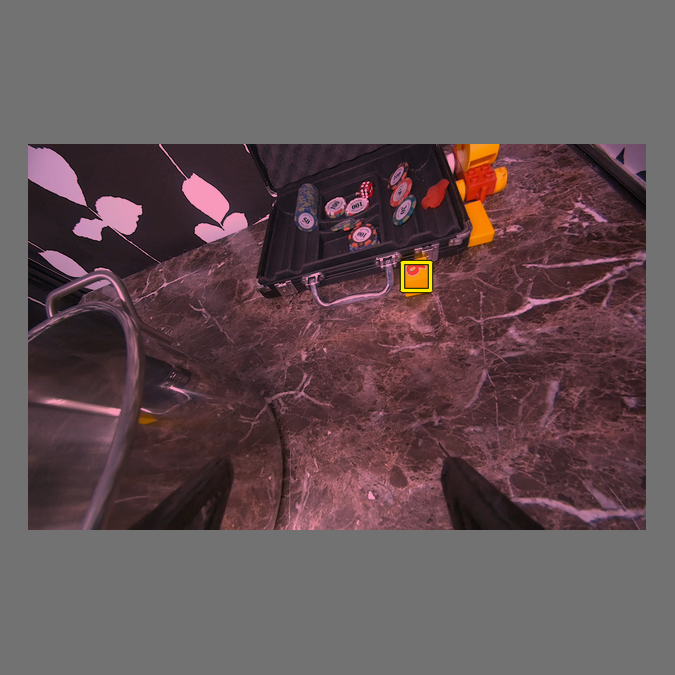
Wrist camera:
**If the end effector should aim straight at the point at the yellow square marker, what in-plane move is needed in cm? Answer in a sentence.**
Go 8.9 cm to the right and 4.2 cm up.

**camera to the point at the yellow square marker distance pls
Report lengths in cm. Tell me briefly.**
Estimated at 24.1 cm.

